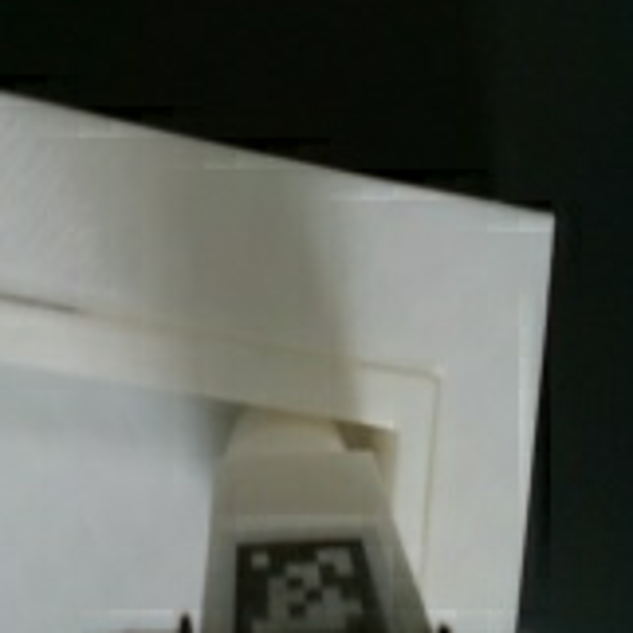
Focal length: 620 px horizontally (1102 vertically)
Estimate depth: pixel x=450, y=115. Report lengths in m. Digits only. 0.15
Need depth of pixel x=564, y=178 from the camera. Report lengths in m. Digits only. 0.16
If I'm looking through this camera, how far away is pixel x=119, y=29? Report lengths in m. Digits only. 0.14
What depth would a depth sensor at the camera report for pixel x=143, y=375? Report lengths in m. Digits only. 0.12
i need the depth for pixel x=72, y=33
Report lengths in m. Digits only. 0.14
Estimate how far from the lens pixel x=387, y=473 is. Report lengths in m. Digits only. 0.13
